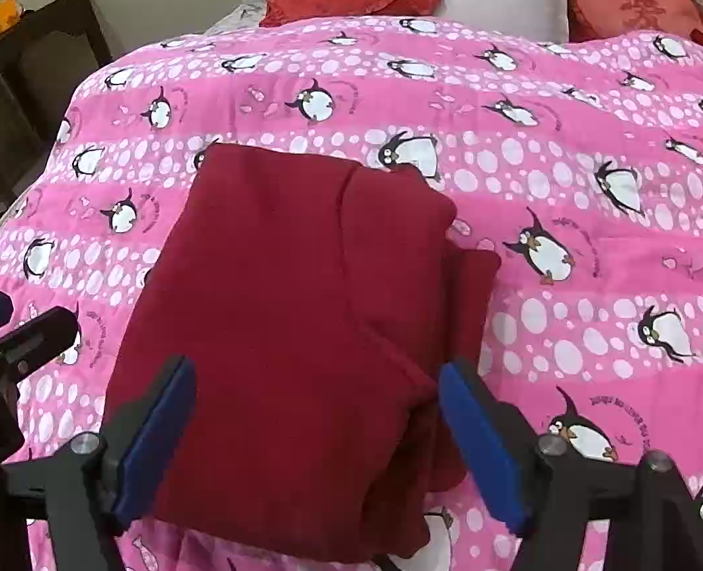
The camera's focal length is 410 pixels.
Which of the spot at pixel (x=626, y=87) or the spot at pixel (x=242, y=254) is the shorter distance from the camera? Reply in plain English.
Looking at the spot at pixel (x=626, y=87) and the spot at pixel (x=242, y=254), the camera sits closer to the spot at pixel (x=242, y=254).
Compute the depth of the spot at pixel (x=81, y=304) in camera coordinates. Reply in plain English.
The distance between the lens and the spot at pixel (x=81, y=304) is 0.295 meters.
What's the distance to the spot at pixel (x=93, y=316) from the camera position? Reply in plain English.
The spot at pixel (x=93, y=316) lies at roughly 0.286 meters from the camera.
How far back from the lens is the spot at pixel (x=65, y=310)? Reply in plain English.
In this image, the depth of the spot at pixel (x=65, y=310) is roughly 0.141 meters.
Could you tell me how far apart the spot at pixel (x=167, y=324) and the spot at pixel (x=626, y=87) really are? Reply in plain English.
The actual distance between the spot at pixel (x=167, y=324) and the spot at pixel (x=626, y=87) is close to 0.510 meters.
